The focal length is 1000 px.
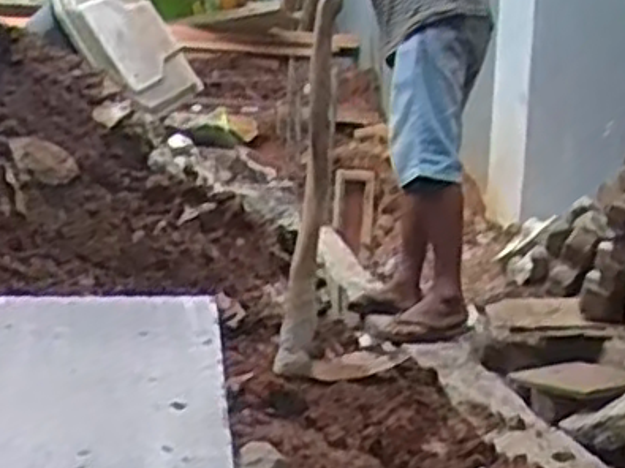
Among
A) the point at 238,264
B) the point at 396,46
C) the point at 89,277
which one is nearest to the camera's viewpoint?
the point at 89,277

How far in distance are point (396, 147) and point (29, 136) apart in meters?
0.960

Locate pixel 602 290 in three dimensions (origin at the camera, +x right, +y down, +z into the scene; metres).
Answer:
(0.668, 0.130, 2.280)

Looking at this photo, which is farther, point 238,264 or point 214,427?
point 238,264

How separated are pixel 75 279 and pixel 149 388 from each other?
4.368ft

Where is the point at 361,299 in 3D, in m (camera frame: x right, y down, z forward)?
(0.144, 0.192, 2.941)

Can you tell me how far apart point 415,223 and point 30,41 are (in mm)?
1077

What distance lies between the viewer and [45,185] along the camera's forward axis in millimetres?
2101

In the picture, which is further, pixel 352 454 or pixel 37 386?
pixel 352 454

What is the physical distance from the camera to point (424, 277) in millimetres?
2798

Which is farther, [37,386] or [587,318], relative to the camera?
[587,318]

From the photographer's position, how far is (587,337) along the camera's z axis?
89.13 inches

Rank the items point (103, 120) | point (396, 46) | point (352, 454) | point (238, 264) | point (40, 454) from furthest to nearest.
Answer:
1. point (396, 46)
2. point (103, 120)
3. point (238, 264)
4. point (352, 454)
5. point (40, 454)

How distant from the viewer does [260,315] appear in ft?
6.728

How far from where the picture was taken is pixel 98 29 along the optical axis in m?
2.793

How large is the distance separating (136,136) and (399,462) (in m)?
1.243

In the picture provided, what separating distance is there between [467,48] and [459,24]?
9.6cm

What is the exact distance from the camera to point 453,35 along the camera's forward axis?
2.698m

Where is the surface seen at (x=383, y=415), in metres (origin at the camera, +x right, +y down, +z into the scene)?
(0.120, 0.306, 1.692)

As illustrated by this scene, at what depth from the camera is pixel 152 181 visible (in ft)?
7.866

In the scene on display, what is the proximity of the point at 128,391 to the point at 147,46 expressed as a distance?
90.81 inches

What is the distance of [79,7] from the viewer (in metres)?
2.736

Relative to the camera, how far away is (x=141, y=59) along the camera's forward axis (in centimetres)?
286.1
